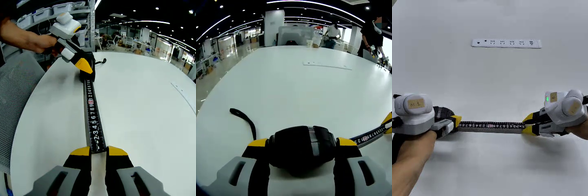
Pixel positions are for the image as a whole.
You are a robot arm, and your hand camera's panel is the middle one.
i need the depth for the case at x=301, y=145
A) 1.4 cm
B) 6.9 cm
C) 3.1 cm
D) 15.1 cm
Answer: B
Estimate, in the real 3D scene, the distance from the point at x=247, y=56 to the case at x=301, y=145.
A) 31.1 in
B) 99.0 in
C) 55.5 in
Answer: A
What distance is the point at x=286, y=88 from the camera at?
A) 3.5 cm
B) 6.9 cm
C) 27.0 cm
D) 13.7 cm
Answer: C
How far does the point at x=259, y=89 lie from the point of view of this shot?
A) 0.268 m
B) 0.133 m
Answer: A
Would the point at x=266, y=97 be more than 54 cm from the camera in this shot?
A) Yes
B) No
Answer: B
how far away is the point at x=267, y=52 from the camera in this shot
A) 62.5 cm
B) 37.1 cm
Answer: A
